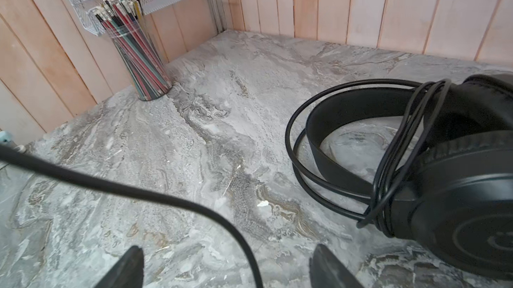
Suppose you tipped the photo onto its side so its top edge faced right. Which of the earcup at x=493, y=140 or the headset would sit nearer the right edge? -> the earcup
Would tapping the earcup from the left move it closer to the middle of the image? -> no
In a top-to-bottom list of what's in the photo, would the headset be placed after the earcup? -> yes
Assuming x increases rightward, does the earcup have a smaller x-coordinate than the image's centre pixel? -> no
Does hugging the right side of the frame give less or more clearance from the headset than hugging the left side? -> less
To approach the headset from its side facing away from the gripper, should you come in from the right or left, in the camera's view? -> right
